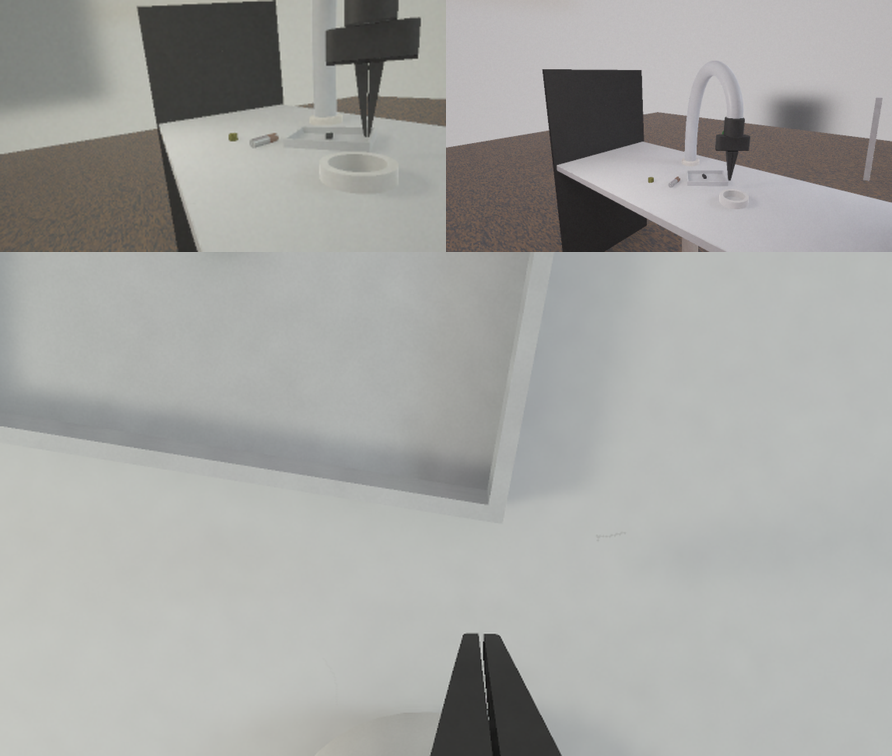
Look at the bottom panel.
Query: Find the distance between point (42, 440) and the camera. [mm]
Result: about 162 mm
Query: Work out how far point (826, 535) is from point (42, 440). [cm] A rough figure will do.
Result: about 22 cm
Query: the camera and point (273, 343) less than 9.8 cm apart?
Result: no
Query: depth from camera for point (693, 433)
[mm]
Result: about 172 mm
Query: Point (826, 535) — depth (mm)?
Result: about 179 mm
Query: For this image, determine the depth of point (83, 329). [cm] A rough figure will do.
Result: about 17 cm
